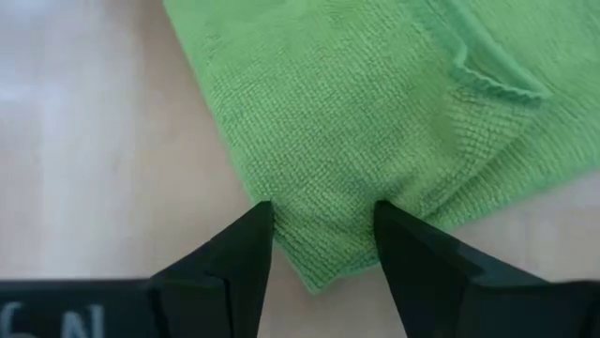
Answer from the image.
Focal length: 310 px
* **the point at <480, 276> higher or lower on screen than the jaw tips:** lower
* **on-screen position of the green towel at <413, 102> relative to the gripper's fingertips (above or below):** above
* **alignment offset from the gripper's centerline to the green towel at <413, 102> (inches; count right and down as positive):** (1.2, -1.5)
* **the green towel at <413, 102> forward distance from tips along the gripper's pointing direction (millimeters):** 16
